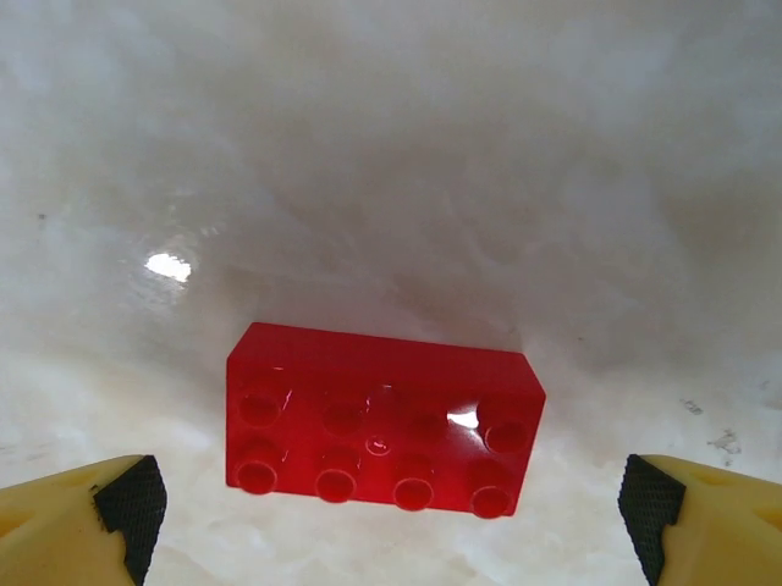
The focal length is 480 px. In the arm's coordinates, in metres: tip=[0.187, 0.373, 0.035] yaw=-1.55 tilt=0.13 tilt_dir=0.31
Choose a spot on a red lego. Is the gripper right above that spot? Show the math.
Red lego: pixel (413, 426)
Spot straight below the gripper: (395, 460)
Gap right in the image: about 0.003 m
Gap up in the image: about 0.008 m
Image right, in the arm's axes = (cos(yaw), sin(yaw)) = (cos(-1.55), sin(-1.55)) = (0.021, -1.000)
Image up, in the arm's axes = (-sin(yaw), cos(yaw)) = (1.000, 0.021)
Move = gap right * image right + gap up * image up = 0.003 * (0.021, -1.000) + 0.008 * (1.000, 0.021) = (0.008, -0.003) m
New position = tip + move = (0.187, 0.373) + (0.008, -0.003) = (0.195, 0.370) m
Length of the move = sqrt(0.008^2 + (-0.003)^2) = 0.009 m
Lined up (within 0.02 m)? 0.009 < 0.02, so yes
